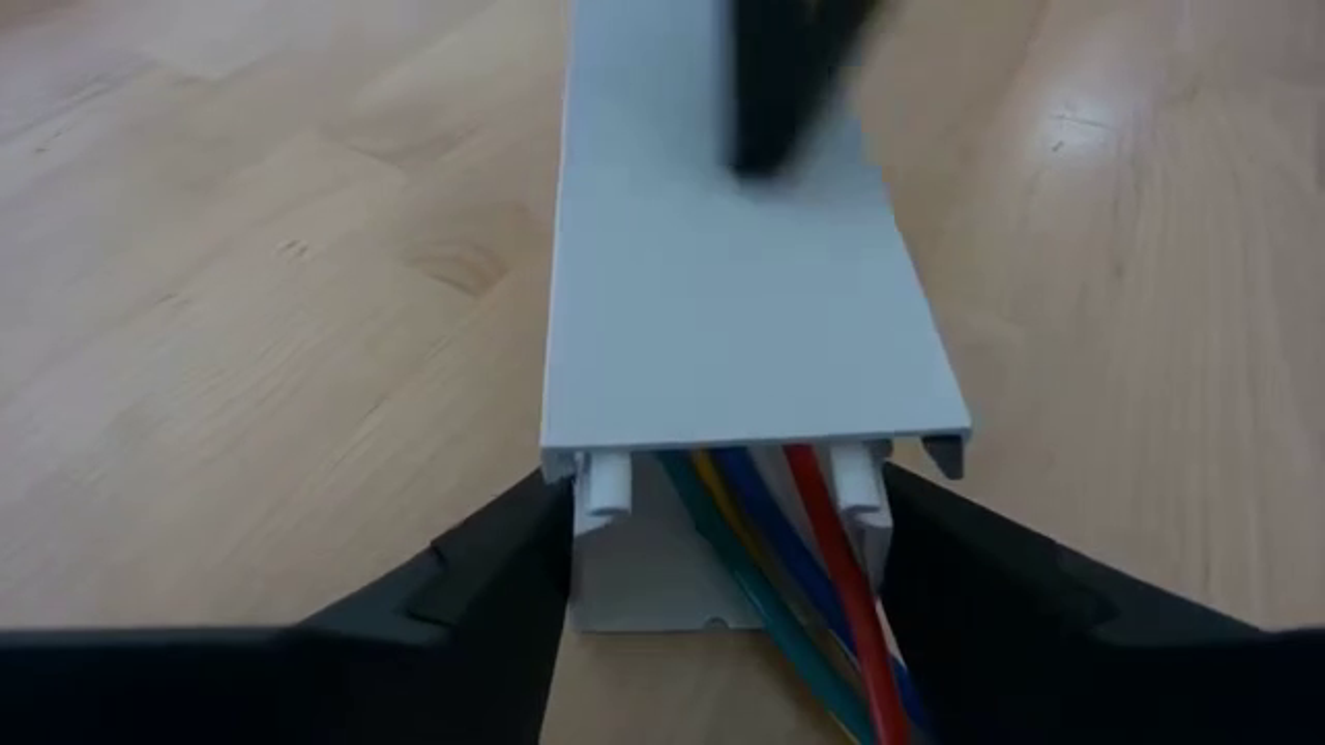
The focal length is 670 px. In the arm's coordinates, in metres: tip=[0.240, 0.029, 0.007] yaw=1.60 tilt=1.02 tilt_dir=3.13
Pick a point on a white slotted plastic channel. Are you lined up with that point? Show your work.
White slotted plastic channel: at (638, 580)
Where the gripper would land if lowered straight down: (729, 495)
Gap right in the picture ≈ -0.014 m
Gap up in the picture ≈ -0.010 m
Picture right, in the arm's axes = (cos(yaw), sin(yaw)) = (cos(1.60), sin(1.60)) = (-0.029, 1.000)
Picture up, in the arm's axes = (-sin(yaw), cos(yaw)) = (-1.000, -0.029)
Move = gap right × picture right + gap up × picture up = -0.014 × (-0.029, 1.000) + (-0.010) × (-1.000, -0.029) = (0.010, -0.014) m
Goal = tip + move = (0.240, 0.029) + (0.010, -0.014) = (0.250, 0.015) m
Distance to move = √(0.010² + (-0.014)²) = 0.017 m
Lined up (within 0.02 m)? 0.017 < 0.02, so yes
